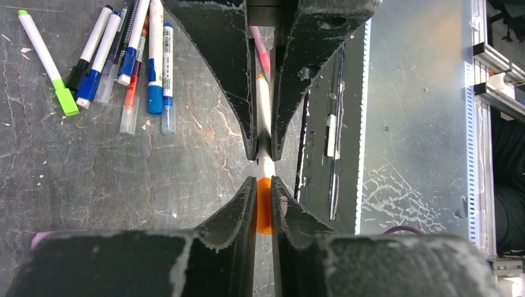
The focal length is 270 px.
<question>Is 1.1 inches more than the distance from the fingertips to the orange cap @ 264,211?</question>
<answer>yes</answer>
